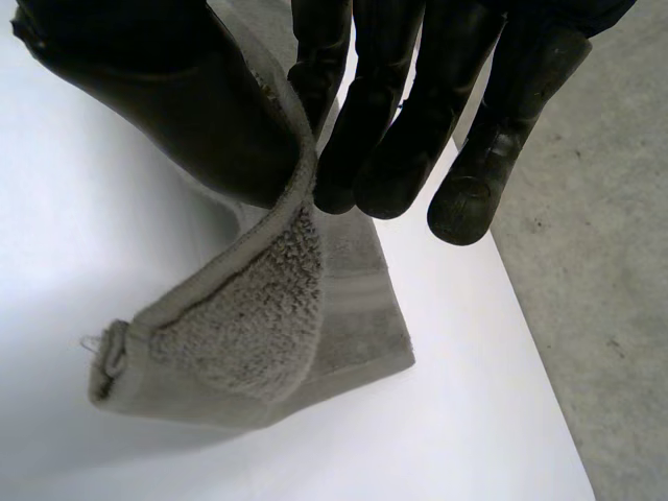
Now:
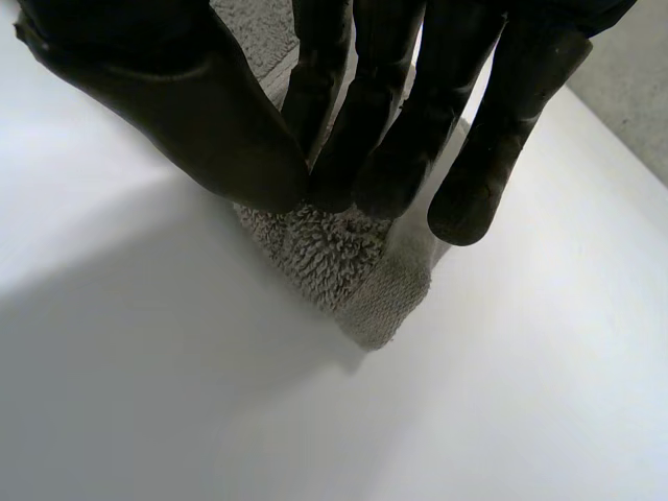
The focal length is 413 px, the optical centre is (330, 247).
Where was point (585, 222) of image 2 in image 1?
[450, 423]
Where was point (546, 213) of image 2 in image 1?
[420, 409]
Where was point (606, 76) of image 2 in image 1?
[546, 309]
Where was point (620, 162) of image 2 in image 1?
[525, 379]
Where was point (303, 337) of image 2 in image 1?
[221, 443]
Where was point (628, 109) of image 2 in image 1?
[553, 339]
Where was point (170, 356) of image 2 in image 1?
[157, 432]
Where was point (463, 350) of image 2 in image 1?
[305, 482]
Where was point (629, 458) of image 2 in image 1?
out of view
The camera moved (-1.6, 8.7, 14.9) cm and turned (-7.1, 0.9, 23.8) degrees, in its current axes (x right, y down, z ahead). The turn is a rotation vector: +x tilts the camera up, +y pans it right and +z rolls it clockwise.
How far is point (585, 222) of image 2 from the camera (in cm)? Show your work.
In image 1: (450, 423)
Lens distortion: small
Corrected for the turn = (450, 423) rotated by (7.1, -0.9, -23.8) degrees = (487, 308)
Disparity in x = 487 - 585 = -98 px
Pixels from centre = 487 - 330 = 157 px
Depth = (focal length · move right - pixels from centre · move ahead) / disparity = (413 · (-1.6) - 157 · 14.9) / (-98) = (-660.8 - 2339.3) / (-98) = -3000.1 / (-98) = 30.6 cm
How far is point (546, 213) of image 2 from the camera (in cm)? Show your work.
In image 1: (420, 409)
Lens distortion: small
Corrected for the turn = (420, 409) rotated by (7.1, -0.9, -23.8) degrees = (456, 307)
Disparity in y = 307 - 213 = 94 px
Pixels from centre = 307 - 247 = 60 px
Depth = (focal length · move down - pixels from centre · move ahead) / disparity = (413 · 8.7 - 60 · 14.9) / 94 = (3593.1 - 894) / 94 = 2699.1 / 94 = 28.7 cm
